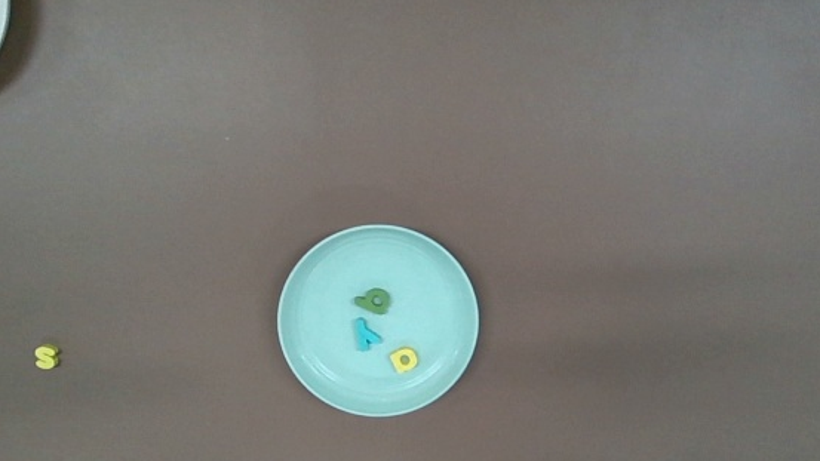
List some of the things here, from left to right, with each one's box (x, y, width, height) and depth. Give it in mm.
turquoise plate: [277, 225, 202, 192], 588 mm
yellow letter: [390, 347, 28, 27], 598 mm

